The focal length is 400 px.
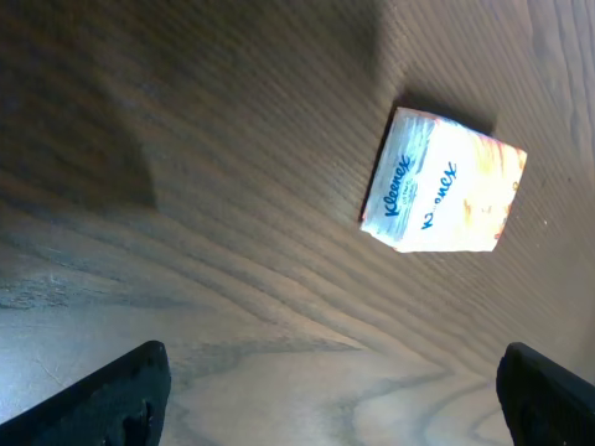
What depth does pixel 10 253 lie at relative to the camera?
11.1 centimetres

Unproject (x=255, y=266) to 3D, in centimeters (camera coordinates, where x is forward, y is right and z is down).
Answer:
(15.4, -1.5, 1.7)

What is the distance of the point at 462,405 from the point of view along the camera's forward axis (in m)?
0.310

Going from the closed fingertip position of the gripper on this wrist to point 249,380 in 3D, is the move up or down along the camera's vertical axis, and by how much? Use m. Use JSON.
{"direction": "down", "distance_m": 0.034}

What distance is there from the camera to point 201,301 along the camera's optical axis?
147 mm

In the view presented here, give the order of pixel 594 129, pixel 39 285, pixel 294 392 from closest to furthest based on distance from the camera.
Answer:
pixel 39 285 < pixel 294 392 < pixel 594 129

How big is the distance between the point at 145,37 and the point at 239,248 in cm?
7.2

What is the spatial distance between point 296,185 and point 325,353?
8.9 cm

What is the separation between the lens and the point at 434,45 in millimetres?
163

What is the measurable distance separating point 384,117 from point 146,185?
95 millimetres

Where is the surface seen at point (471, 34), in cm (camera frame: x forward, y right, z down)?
(17.2, 7.8, -8.4)

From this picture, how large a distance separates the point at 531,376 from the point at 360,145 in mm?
106

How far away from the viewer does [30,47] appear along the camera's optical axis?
0.098 metres

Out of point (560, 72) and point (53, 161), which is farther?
point (560, 72)

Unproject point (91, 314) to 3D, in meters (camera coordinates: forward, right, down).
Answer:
(0.127, -0.062, 0.028)

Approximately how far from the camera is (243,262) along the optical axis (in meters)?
0.150

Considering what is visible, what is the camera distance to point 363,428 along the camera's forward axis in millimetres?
238

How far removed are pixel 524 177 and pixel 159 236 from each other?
0.218m

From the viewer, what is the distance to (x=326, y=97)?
5.68 inches

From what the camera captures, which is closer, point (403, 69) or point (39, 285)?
point (39, 285)

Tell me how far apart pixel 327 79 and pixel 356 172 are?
4.0cm

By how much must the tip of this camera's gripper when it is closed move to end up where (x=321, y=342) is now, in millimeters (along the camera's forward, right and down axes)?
(95, 5, 23)

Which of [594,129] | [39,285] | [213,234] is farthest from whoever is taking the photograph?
[594,129]

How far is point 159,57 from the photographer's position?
0.112 m

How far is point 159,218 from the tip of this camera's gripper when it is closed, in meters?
0.069

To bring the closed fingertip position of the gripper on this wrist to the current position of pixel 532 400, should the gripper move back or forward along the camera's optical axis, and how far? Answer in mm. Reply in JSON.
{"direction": "back", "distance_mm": 18}
